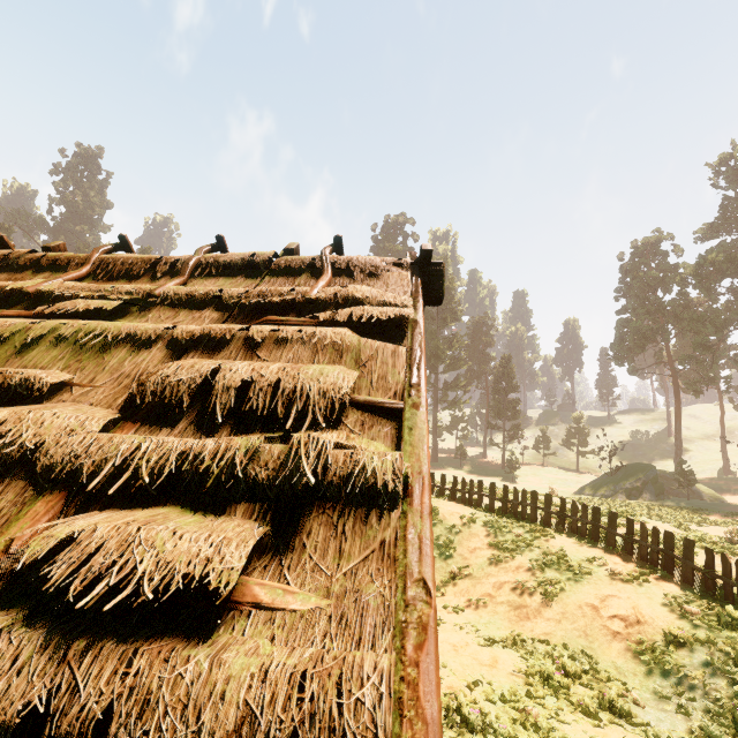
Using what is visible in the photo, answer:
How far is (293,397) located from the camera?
2.89m

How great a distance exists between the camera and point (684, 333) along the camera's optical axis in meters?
41.3

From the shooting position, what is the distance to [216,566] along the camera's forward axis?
59.8 inches

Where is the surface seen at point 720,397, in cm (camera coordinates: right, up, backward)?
(4633, -373, -4869)

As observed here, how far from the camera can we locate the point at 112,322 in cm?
381

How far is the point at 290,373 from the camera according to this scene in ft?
9.39

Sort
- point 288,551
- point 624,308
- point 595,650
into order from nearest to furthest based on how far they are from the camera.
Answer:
point 288,551 < point 595,650 < point 624,308

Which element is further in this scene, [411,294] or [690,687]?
[690,687]

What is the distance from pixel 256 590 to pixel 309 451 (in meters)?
0.72

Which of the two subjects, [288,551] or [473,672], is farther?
[473,672]

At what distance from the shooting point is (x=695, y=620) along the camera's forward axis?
935 centimetres

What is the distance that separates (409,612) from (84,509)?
186 cm

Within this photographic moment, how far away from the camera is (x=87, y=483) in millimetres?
2199

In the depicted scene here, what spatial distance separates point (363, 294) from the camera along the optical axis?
4.18m

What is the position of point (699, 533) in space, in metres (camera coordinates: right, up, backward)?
(17.58, -8.75, -19.64)

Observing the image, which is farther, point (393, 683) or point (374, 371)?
point (374, 371)

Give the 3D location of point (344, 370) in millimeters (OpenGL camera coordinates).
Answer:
(-201, -14, -2984)

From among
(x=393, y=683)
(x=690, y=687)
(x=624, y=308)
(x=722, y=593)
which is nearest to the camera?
(x=393, y=683)

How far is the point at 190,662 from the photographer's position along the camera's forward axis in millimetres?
1284

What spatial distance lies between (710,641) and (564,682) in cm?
370

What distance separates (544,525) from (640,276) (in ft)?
129

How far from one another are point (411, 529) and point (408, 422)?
86 cm

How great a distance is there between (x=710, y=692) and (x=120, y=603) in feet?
38.8
